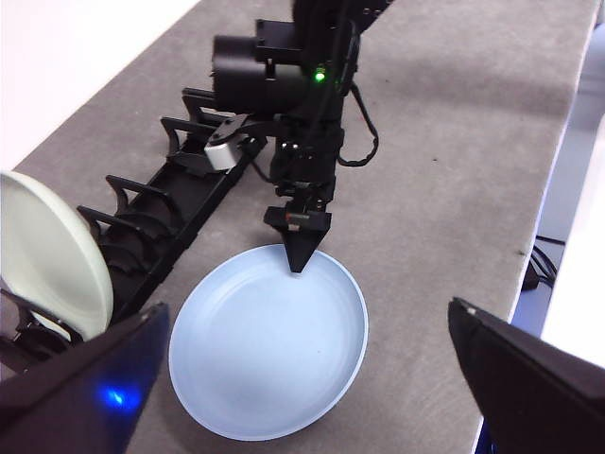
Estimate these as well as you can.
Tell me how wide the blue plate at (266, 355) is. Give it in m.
0.199
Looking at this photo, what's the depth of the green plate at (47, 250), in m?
0.463
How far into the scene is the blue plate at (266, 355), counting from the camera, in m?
0.432
